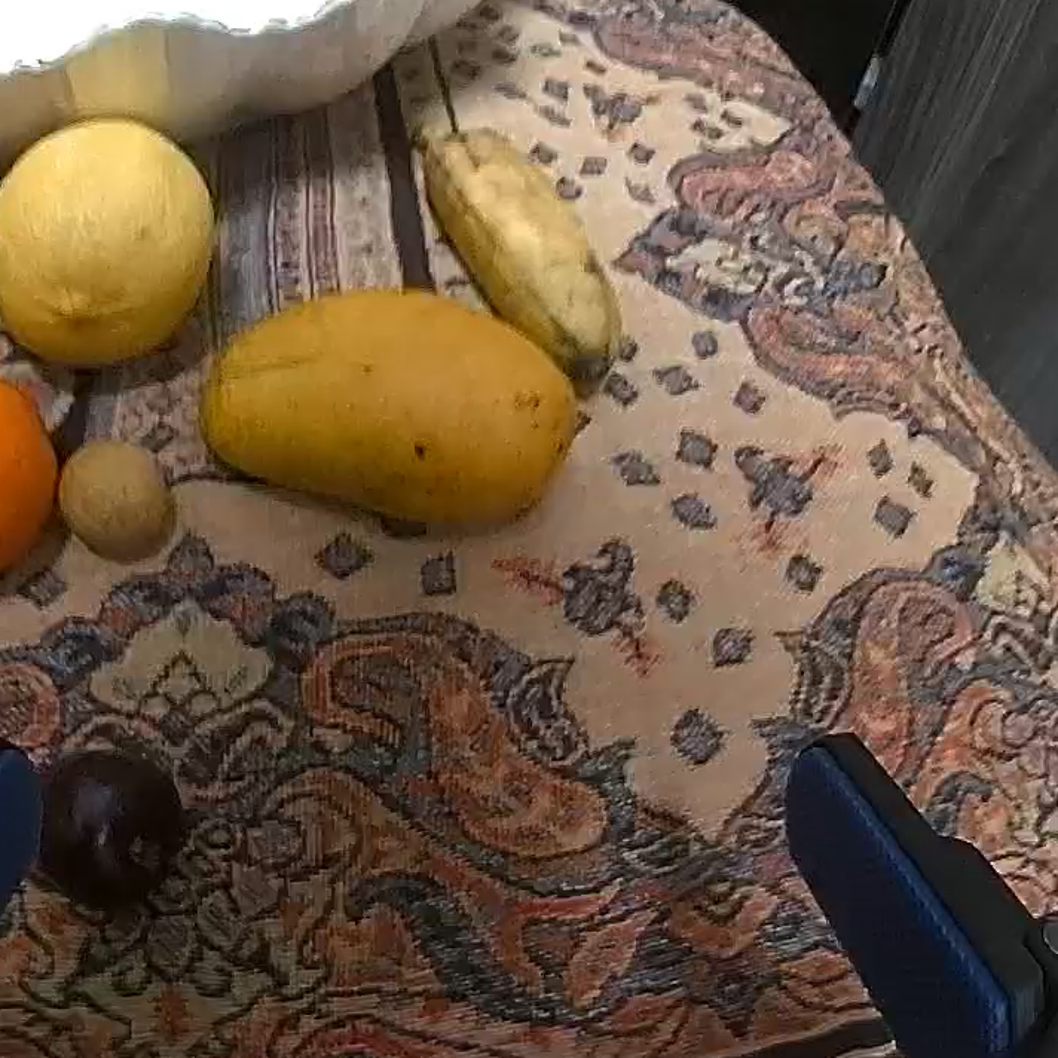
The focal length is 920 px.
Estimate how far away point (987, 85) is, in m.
0.37
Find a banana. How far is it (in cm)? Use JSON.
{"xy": [525, 245], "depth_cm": 21.3}
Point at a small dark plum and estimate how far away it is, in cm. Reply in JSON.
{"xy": [112, 810], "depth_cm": 13.7}
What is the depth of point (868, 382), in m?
0.22
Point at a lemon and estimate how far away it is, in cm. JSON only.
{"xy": [103, 219], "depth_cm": 17.7}
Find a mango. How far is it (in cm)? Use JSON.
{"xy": [416, 407], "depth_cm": 17.1}
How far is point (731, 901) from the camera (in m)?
0.15
